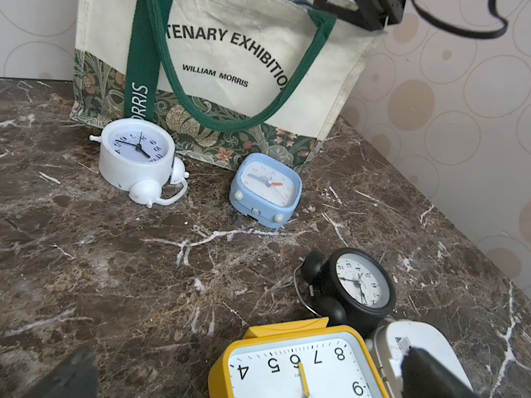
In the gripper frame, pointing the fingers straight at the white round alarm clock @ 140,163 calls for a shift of 0.124 metres to the left and 0.045 metres down.
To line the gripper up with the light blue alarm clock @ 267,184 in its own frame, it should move 0.025 metres to the right and 0.097 metres down.
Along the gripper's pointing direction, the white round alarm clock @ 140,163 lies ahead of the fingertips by 0.267 metres.
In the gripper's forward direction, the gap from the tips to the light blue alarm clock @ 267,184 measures 0.321 metres.
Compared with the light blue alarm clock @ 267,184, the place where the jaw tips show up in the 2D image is lower.
